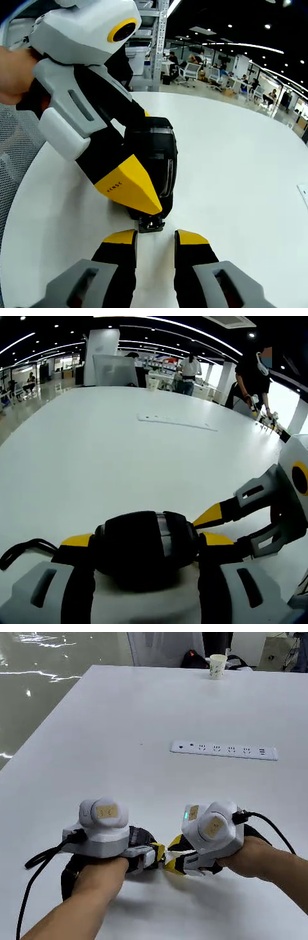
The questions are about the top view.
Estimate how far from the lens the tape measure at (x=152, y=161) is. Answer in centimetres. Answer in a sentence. The tape measure at (x=152, y=161) has a depth from the camera of 10 centimetres.
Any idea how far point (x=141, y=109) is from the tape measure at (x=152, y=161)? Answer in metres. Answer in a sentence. From point (x=141, y=109) to the tape measure at (x=152, y=161) it is 0.09 metres.
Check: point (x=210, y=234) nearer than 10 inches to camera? yes
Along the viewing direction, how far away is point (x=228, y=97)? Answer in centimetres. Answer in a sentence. The depth of point (x=228, y=97) is 337 centimetres.
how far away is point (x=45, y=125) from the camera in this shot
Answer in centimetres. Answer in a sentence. The camera is separated from point (x=45, y=125) by 6 centimetres.
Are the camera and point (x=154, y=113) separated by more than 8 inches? yes
